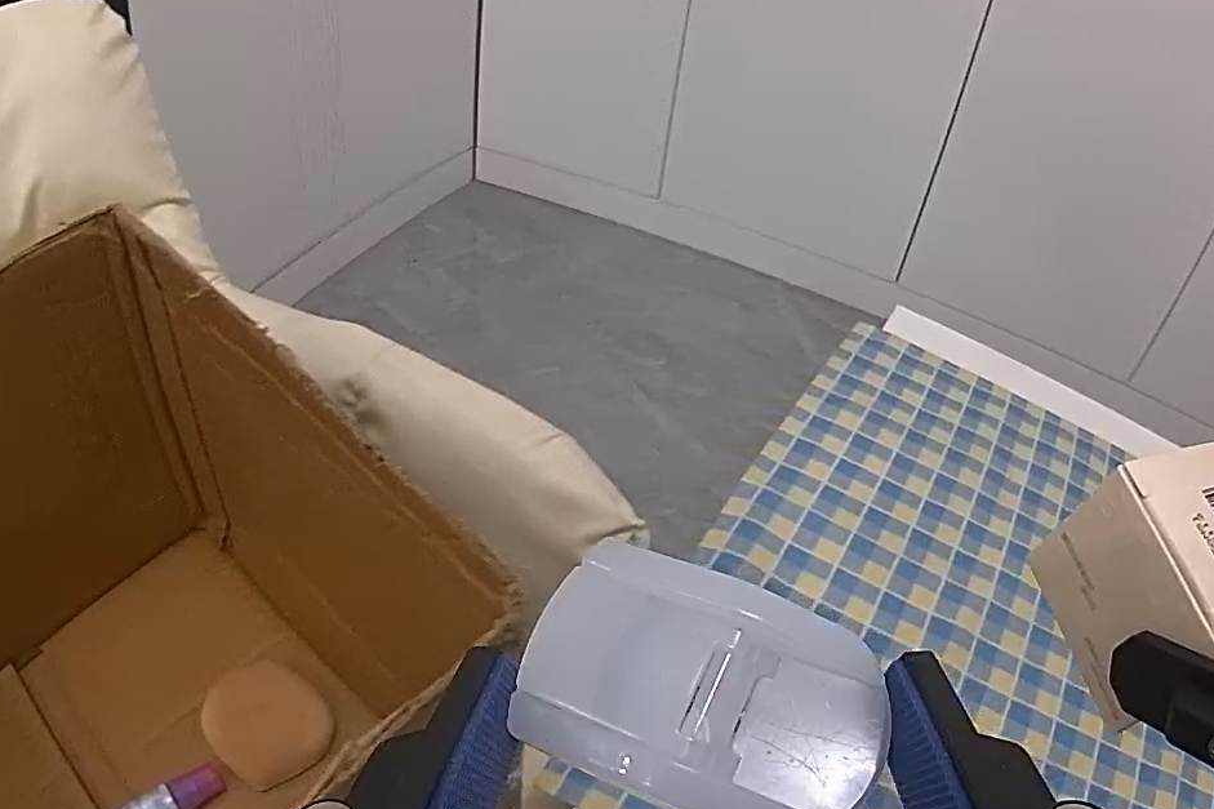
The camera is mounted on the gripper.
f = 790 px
The small purple bottle is the goal; which way does the cardboard box at (1177, 549) move relative to the camera: farther or closer?
farther
If the robot picked up the translucent plastic container at (689, 688), would it need to carry it left or right to reach the cardboard box at (1177, 549)?
right
is the translucent plastic container at (689, 688) narrow enough for a gripper opening of 70 mm? (Y/N)
Y
Horizontal direction for moving the translucent plastic container at (689, 688) to the small purple bottle? (left/right)
left
Vertical direction only, in the image: which way is the small purple bottle from the cardboard box at (1177, 549), up or down?
down
